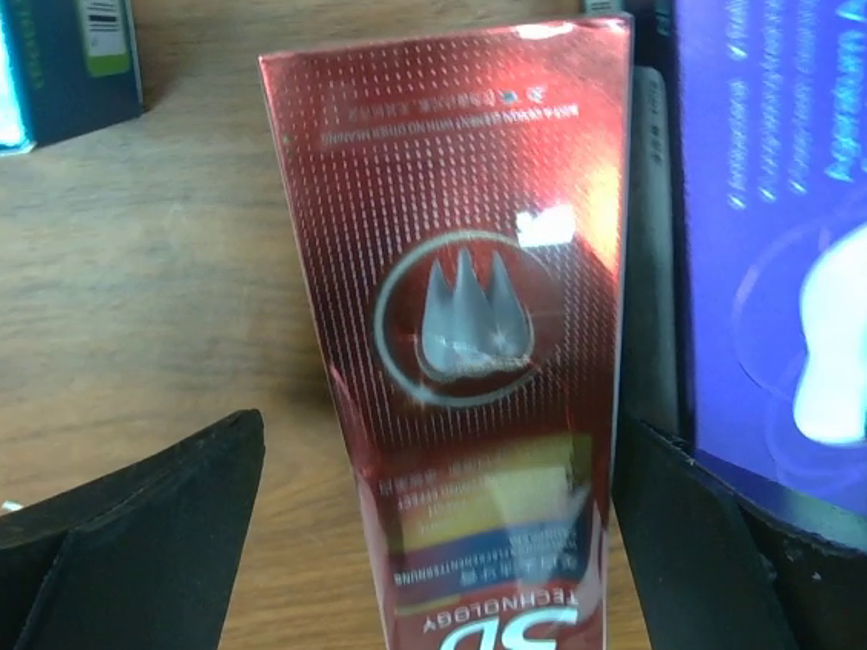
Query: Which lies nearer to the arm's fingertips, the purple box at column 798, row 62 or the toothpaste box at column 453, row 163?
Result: toothpaste box
